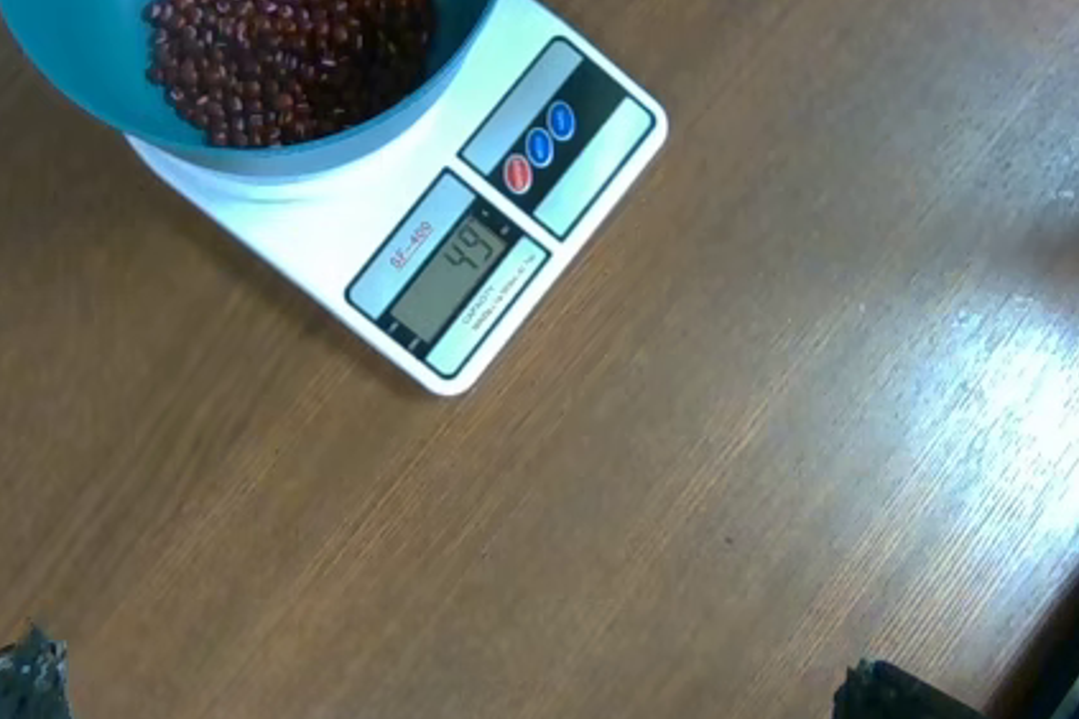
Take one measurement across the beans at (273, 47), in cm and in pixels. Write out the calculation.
Actual size: about 10.6 cm
Endpoints: (149, 47), (429, 47)
Size in pixels = 429 - 149 = 280 px
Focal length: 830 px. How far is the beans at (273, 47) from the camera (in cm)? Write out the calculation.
Depth = focal length * actual size / size in pixels = 830 * 10.6 / 280 = 31.4 cm
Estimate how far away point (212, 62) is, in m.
0.31
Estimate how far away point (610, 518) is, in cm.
34.2
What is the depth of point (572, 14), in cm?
36.3
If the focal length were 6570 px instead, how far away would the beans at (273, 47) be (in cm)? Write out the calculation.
Depth = focal length * actual size / size in pixels = 6570 * 10.6 / 280 = 248.7 cm
